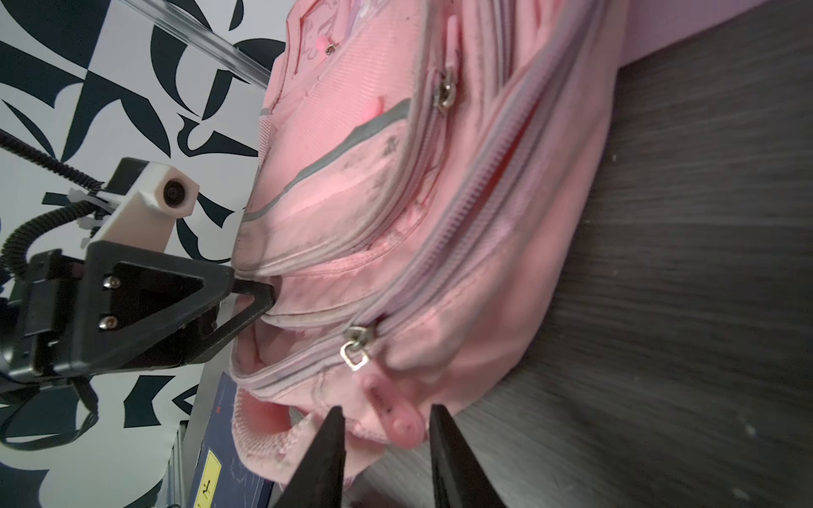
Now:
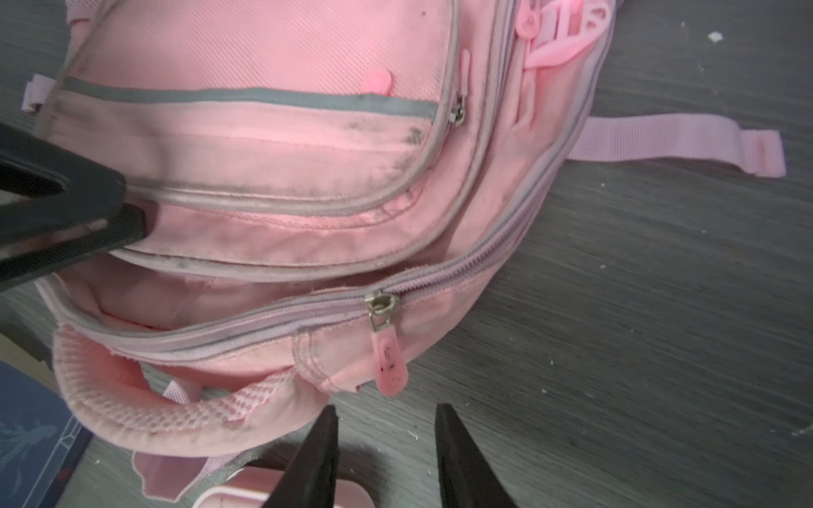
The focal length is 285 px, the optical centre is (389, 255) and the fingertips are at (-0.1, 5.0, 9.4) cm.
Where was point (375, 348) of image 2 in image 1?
[361, 388]
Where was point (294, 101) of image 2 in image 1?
[316, 168]
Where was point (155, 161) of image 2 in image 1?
[261, 251]
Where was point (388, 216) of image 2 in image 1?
[402, 237]
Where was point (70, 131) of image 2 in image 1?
[243, 245]
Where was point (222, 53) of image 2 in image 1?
[293, 153]
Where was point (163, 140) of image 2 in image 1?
[268, 234]
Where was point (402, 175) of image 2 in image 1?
[380, 192]
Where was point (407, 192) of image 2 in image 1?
[416, 204]
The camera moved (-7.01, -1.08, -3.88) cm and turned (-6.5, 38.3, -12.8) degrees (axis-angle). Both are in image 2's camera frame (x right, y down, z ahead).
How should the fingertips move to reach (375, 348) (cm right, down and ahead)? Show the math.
Same point in image 1: (361, 388)
Lens distortion: small
With the camera's turn undone = (361, 388) rotated by (6.5, -38.3, 12.8) degrees = (83, 356)
Parallax in x = 83 - 375 = -292 px
Pixels from centre = 83 - 389 = -306 px
Depth = (focal length * move right - pixels from centre * move ahead) / parallax = (285 * (-7.01) - (-306) * (-3.88)) / (-292) = (-1997.85 - 1187.28) / (-292) = -3185.13 / (-292) = 10.9 cm
Right of the camera ≈ -0.5 cm
Down from the camera ≈ 3.3 cm
Offset = (right, down, depth) - fingertips = (-0.5, 3.3, 10.9) - (-0.1, 5.0, 9.4) = (-0.4, -1.7, 1.5) cm
Is that point where the fingertips would close? no
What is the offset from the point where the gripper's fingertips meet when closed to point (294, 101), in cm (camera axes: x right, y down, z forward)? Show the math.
Same point in image 1: (316, 168)
Lens distortion: small
With the camera's turn undone = (316, 168) rotated by (6.5, -38.3, 12.8) degrees = (51, 14)
Parallax in x = 51 - 294 = -243 px
Pixels from centre = 51 - 389 = -338 px
Depth = (focal length * move right - pixels from centre * move ahead) / parallax = (285 * (-7.01) - (-338) * (-3.88)) / (-243) = (-1997.85 - 1311.44) / (-243) = -3309.29 / (-243) = 13.6 cm
Right of the camera ≈ -4.5 cm
Down from the camera ≈ -6.9 cm
Offset = (right, down, depth) - fingertips = (-4.5, -6.9, 13.6) - (-0.1, 5.0, 9.4) = (-4.4, -11.9, 4.2) cm
Is that point where the fingertips would close? no
